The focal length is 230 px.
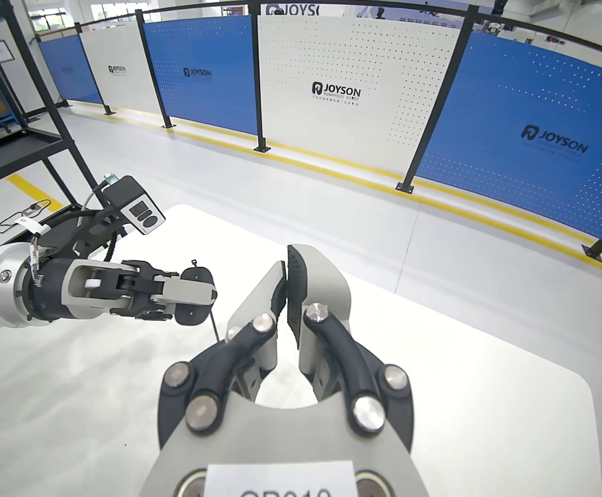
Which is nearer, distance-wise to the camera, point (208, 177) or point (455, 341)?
point (455, 341)

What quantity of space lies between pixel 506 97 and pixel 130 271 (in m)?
1.520

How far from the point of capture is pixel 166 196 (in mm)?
1436

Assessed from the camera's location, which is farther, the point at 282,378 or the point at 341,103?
the point at 341,103

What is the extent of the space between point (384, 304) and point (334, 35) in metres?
1.196

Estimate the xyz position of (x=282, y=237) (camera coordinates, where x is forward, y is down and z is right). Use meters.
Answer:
(1.280, 0.015, -0.077)

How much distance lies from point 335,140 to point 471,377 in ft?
4.168

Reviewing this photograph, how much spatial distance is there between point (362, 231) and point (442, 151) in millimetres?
618

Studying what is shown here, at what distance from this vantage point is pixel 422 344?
0.380 metres

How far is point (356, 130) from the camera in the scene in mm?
1263

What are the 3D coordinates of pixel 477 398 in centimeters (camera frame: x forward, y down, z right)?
(31.9, 25.0, 27.5)

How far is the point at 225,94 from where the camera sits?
1.408 meters

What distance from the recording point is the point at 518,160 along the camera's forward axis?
1132 millimetres

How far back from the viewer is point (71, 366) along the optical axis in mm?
323

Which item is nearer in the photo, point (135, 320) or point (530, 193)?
point (135, 320)

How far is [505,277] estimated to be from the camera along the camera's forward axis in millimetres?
1308

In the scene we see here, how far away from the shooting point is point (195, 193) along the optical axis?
4.869 feet
